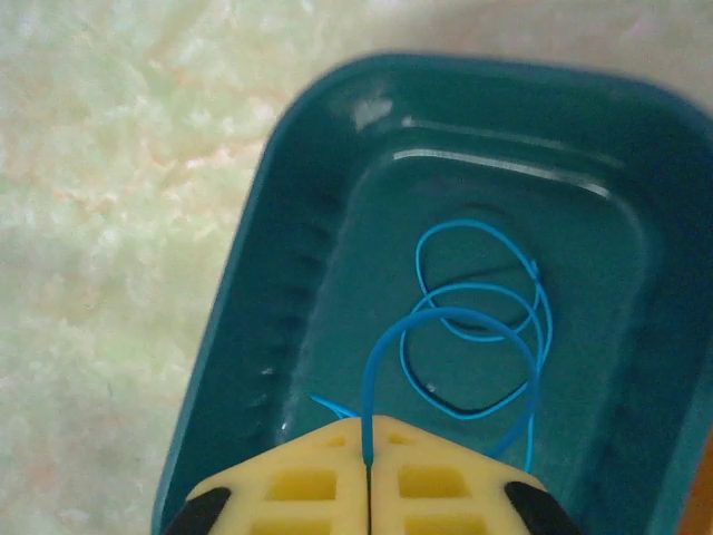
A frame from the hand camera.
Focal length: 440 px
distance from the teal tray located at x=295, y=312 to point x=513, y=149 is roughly 125 millimeters
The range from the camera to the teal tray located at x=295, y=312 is 215 millimeters.
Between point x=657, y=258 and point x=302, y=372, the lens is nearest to point x=657, y=258.
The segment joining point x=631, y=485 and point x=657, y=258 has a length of 82 millimeters.
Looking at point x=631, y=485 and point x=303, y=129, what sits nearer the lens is point x=631, y=485.
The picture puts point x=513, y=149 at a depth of 182 millimeters.
